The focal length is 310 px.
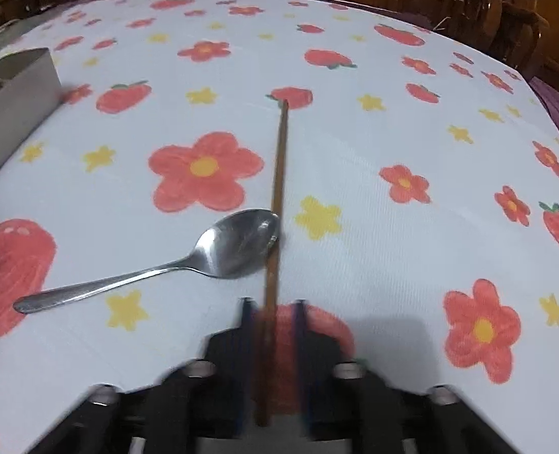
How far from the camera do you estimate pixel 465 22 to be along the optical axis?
0.533m

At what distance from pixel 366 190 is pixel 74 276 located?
0.546 feet

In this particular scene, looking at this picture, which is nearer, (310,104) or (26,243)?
(26,243)

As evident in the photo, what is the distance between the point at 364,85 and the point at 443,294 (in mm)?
198

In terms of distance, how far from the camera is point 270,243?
141 millimetres

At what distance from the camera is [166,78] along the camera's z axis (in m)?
0.242

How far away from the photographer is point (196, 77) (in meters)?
0.244

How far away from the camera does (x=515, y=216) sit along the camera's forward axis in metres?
0.178

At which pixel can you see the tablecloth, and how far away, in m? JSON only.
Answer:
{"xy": [377, 246], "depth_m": 0.155}

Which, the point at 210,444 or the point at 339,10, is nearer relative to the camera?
the point at 210,444

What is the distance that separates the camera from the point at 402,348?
12.4cm

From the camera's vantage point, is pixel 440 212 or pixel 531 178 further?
pixel 531 178

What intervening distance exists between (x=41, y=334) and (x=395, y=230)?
19.1cm

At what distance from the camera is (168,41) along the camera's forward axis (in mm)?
301

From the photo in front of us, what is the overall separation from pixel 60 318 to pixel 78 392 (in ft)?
0.125

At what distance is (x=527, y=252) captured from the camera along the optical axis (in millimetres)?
160

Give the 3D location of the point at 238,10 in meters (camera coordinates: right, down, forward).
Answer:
(-0.058, -0.320, 0.379)

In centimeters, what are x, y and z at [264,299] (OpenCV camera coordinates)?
(-0.6, 3.2, 13.4)
